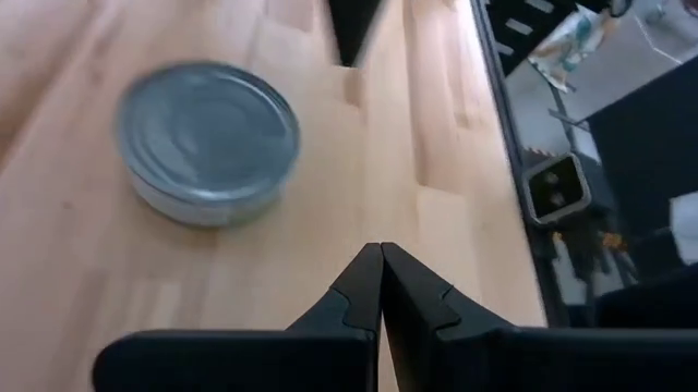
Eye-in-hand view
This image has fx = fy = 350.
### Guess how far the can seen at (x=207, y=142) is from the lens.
170 millimeters.

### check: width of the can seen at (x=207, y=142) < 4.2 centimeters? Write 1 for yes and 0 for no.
0

